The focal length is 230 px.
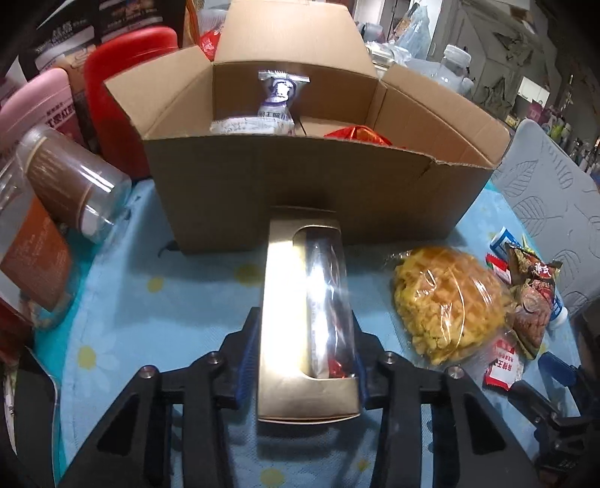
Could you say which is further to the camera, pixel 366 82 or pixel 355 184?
pixel 366 82

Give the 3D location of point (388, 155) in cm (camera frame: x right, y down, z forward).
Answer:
(4.3, -4.7, 9.7)

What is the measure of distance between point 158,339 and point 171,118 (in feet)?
0.433

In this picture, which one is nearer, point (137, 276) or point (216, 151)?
point (216, 151)

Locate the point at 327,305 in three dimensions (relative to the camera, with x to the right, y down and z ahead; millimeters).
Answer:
(11, 21, 90)

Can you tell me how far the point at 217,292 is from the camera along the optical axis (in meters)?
0.132

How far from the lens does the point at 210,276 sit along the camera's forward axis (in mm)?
137

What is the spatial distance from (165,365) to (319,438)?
90 mm

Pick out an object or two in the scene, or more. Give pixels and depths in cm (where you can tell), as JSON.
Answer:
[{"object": "red canister", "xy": [124, 68]}, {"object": "open cardboard box", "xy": [300, 188], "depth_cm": 11.1}, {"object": "gold box", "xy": [300, 319], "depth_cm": 8.5}, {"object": "purple-and-silver packet", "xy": [278, 101], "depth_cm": 21.6}, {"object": "yellow waffle pack", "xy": [446, 300], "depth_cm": 11.5}]

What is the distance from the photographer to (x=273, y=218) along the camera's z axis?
11.3cm

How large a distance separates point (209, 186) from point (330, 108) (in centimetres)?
27.5

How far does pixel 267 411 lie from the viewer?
0.064 m

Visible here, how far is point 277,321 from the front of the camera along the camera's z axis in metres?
0.083

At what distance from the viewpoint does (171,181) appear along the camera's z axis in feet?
0.312

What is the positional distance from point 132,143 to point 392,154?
21.3 centimetres

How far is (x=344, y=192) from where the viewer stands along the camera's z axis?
116mm

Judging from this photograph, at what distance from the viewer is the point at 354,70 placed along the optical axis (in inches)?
9.51

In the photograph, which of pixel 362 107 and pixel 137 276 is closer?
pixel 137 276
